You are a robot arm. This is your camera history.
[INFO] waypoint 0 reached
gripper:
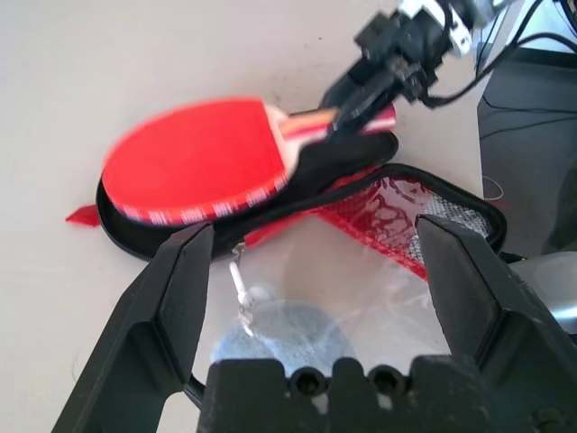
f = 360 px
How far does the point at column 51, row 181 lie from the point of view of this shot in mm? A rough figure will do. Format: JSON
{"answer_mm": 338}
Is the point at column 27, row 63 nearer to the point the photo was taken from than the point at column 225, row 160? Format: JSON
{"answer": false}
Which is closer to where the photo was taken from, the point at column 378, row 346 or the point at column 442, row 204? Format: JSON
{"answer": "point at column 378, row 346"}
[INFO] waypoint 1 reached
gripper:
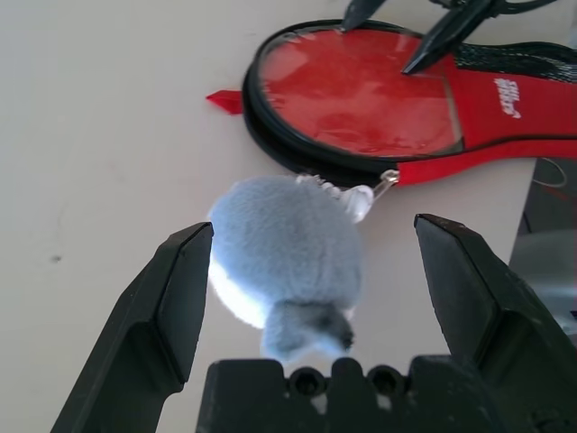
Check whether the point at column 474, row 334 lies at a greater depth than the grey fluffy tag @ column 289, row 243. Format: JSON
{"answer": false}
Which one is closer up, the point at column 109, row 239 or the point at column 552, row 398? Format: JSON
{"answer": "point at column 552, row 398"}
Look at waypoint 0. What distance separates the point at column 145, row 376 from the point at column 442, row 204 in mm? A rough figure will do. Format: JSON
{"answer_mm": 305}
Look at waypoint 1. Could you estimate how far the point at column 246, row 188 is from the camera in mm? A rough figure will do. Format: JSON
{"answer_mm": 186}
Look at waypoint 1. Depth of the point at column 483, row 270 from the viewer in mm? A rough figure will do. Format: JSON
{"answer_mm": 84}
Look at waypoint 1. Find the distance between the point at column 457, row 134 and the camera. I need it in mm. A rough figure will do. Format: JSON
{"answer_mm": 269}
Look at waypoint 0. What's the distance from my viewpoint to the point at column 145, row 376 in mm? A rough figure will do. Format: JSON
{"answer_mm": 79}
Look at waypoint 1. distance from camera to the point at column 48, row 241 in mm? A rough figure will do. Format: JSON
{"answer_mm": 230}
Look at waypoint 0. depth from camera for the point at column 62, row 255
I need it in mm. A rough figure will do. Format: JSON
{"answer_mm": 287}
